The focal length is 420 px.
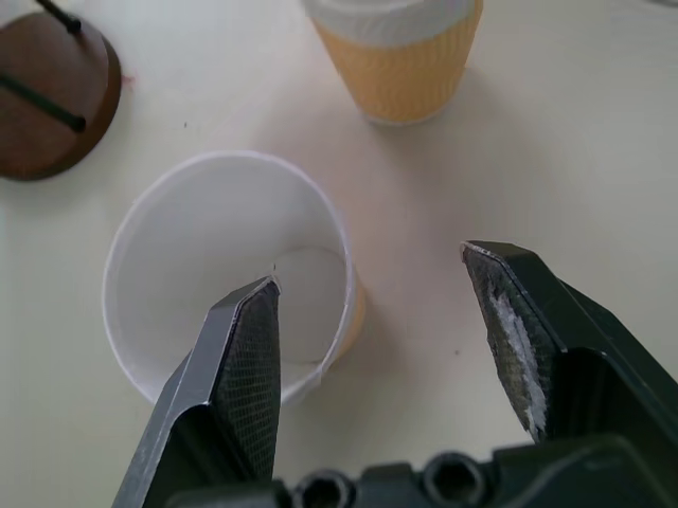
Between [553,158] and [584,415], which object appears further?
[553,158]

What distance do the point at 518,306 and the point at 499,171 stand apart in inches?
5.12

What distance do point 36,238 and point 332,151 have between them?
0.585 feet

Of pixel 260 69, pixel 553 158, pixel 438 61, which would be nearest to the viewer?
pixel 438 61

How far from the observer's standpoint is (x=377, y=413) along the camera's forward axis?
0.560 feet

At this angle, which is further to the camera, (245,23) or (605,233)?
(245,23)

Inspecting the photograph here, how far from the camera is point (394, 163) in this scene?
197 mm

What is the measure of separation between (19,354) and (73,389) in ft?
0.131

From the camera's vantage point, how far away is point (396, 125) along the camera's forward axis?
0.651 feet

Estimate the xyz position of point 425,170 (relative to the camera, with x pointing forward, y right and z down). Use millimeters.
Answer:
(193, 42, -38)

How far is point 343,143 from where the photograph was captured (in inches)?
8.09

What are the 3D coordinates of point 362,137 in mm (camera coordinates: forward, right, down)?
(204, 14, -57)

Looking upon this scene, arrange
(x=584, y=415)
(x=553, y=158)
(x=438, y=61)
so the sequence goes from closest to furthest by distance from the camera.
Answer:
(x=584, y=415)
(x=438, y=61)
(x=553, y=158)

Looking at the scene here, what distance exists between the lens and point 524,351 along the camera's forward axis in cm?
7.1

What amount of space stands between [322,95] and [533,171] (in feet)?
0.359

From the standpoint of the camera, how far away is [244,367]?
0.246 feet

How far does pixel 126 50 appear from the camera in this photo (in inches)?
9.80

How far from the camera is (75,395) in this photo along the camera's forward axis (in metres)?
0.217

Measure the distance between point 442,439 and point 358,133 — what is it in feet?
0.466

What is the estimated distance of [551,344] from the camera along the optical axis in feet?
0.207

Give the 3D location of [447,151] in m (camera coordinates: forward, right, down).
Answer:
(0.192, 0.053, -0.047)

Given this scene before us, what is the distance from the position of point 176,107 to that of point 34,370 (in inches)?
6.48

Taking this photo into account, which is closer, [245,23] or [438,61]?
[438,61]
